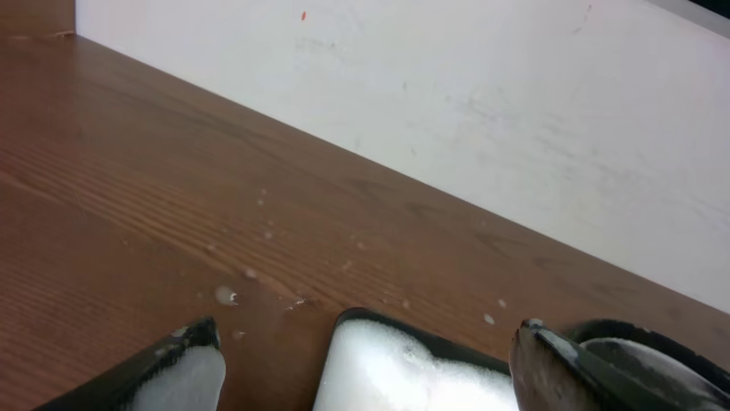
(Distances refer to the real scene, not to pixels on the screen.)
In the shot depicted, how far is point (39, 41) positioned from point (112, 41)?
0.090 m

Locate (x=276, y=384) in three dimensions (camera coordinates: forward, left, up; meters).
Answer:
(0.256, 0.063, -0.123)

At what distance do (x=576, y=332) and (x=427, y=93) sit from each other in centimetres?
36.4

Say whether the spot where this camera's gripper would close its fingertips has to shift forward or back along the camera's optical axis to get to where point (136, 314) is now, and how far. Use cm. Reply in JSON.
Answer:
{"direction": "forward", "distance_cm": 16.4}

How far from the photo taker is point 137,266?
11.44 inches

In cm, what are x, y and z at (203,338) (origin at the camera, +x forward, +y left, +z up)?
(8.8, 3.9, -3.1)

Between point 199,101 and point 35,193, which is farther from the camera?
point 199,101

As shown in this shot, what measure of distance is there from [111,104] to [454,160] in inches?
19.01

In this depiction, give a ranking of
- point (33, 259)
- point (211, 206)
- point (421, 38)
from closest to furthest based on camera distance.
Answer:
point (33, 259) < point (211, 206) < point (421, 38)

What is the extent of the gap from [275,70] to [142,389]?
0.552 meters

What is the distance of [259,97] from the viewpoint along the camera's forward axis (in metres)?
0.577

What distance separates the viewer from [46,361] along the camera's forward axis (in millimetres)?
216

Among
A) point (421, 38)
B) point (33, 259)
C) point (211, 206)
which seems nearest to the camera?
point (33, 259)

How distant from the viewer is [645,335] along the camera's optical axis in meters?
0.443

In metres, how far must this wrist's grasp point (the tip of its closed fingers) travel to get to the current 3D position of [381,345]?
0.190

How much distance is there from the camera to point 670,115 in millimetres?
518

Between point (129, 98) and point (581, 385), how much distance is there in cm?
58.5

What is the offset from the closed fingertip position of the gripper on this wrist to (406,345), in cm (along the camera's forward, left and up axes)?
(18.3, -3.1, -7.1)

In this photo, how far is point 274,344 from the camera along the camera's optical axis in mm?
280

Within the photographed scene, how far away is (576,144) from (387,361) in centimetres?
46.2

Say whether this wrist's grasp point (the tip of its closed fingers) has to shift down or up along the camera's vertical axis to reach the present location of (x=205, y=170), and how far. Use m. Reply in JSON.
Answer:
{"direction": "up", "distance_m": 0.075}

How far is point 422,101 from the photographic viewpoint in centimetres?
54.8

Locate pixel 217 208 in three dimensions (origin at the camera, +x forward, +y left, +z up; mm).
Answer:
(379, 154, -2)

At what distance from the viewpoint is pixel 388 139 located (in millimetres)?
583

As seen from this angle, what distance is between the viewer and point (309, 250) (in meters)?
0.378

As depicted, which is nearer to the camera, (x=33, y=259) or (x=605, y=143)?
(x=33, y=259)

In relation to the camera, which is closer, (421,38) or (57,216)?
(57,216)
